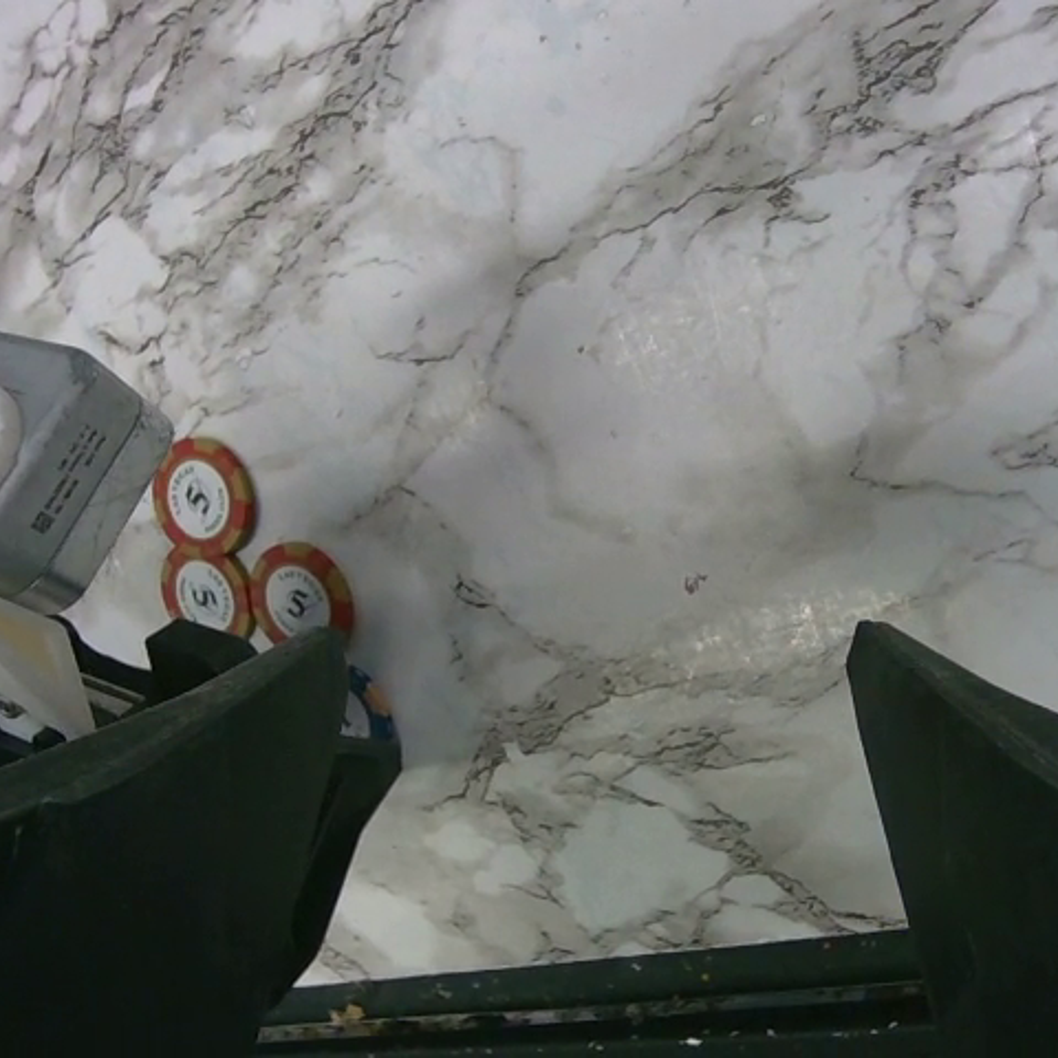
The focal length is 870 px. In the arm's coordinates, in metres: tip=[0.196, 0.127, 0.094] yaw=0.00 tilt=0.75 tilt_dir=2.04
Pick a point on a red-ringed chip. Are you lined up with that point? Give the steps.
Red-ringed chip: pixel (201, 490)
Going straight down, the gripper lands at: (732, 545)
Error right in the picture ~ -0.176 m
Error up in the picture ~ 0.006 m
Picture right, in the arm's axes = (cos(yaw), sin(yaw)) = (cos(0.00), sin(0.00)) = (1.000, 0.000)
Picture up, in the arm's axes = (-sin(yaw), cos(yaw)) = (0.000, 1.000)
Move = error right * picture right + error up * picture up = -0.176 * (1.000, 0.000) + 0.006 * (0.000, 1.000) = (-0.176, 0.006) m
New position = tip + move = (0.196, 0.127) + (-0.176, 0.006) = (0.020, 0.133) m
Length of the move = sqrt((-0.176)**2 + 0.006**2) = 0.176 m
Lined up (within 0.02 m)? 0.176 >= 0.02, so no
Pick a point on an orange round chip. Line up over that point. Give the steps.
Orange round chip: pixel (201, 585)
Going straight down, the gripper lands at: (732, 545)
Error right in the picture ~ -0.184 m
Error up in the picture ~ -0.027 m
Picture right, in the arm's axes = (cos(yaw), sin(yaw)) = (cos(0.00), sin(0.00)) = (1.000, 0.000)
Picture up, in the arm's axes = (-sin(yaw), cos(yaw)) = (0.000, 1.000)
Move = error right * picture right + error up * picture up = -0.184 * (1.000, 0.000) + (-0.027) * (0.000, 1.000) = (-0.184, -0.027) m
New position = tip + move = (0.196, 0.127) + (-0.184, -0.027) = (0.012, 0.100) m
Length of the move = sqrt((-0.184)**2 + (-0.027)**2) = 0.186 m
Lined up before moving (within 0.02 m)? 0.186 >= 0.02, so no
